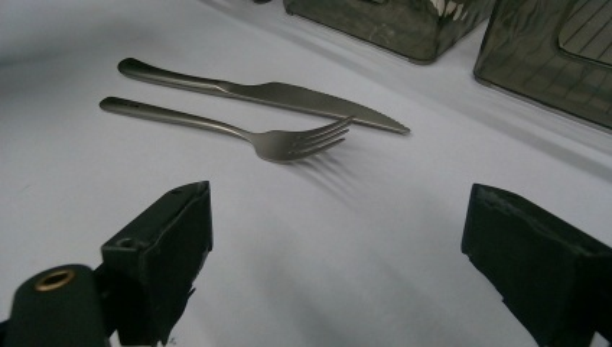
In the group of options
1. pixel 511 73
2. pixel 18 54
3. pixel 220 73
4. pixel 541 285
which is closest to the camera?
pixel 541 285

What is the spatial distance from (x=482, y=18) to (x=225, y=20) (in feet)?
0.698

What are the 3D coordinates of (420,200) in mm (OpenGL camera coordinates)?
(53, -12, -145)

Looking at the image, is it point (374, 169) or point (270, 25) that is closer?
point (374, 169)

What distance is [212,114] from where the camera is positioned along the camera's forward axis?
20.4 cm

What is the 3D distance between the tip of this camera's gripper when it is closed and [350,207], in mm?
38

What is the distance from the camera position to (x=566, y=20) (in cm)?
14.2

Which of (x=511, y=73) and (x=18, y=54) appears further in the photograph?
(x=18, y=54)

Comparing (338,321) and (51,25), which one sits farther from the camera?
(51,25)

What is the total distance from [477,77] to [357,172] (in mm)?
104

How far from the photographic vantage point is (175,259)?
0.070m

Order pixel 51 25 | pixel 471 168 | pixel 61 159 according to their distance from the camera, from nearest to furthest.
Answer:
pixel 471 168 → pixel 61 159 → pixel 51 25

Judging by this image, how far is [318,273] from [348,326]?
23 millimetres

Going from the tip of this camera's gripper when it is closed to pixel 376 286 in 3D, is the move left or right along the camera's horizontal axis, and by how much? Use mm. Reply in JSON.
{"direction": "right", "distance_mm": 19}

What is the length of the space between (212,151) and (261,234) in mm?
66

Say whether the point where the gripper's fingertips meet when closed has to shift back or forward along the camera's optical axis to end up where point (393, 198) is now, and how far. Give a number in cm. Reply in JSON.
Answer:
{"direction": "forward", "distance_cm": 3.4}

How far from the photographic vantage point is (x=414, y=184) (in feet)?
0.494

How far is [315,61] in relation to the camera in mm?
226

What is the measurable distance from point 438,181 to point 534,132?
61 mm

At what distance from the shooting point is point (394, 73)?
0.206m

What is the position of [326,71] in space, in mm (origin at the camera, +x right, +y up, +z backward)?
(15, 70, -217)

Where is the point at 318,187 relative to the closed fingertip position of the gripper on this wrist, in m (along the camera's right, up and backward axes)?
(-0.003, 0.000, -0.045)

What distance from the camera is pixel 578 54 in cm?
14.6

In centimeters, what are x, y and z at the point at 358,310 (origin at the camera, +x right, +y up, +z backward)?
(2.0, -5.2, -11.9)

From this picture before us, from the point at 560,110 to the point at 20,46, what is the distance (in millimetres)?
450

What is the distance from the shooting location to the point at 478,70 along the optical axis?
189 mm

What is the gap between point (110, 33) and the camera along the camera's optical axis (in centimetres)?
30.2
